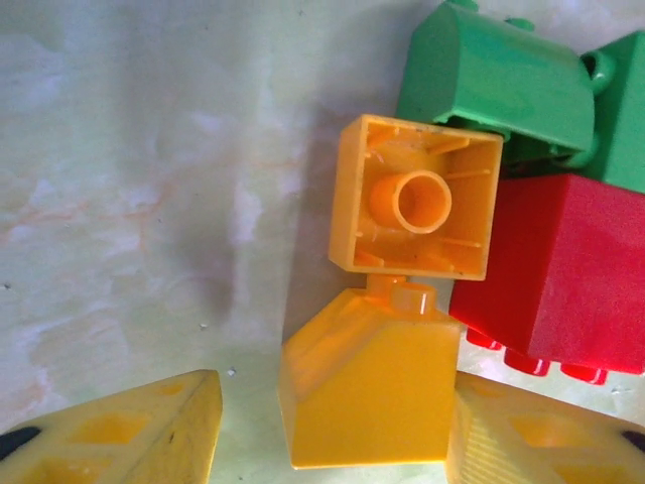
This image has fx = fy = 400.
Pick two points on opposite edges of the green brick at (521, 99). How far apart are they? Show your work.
Physical size ~ 4.6 cm
Edge pixels: (408, 52), (594, 130)
Size in the image = sqrt((594 - 408)**2 + (130 - 52)**2) = 202 px
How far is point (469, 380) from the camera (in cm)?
8.3
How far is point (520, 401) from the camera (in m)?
0.073
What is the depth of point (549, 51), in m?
0.080
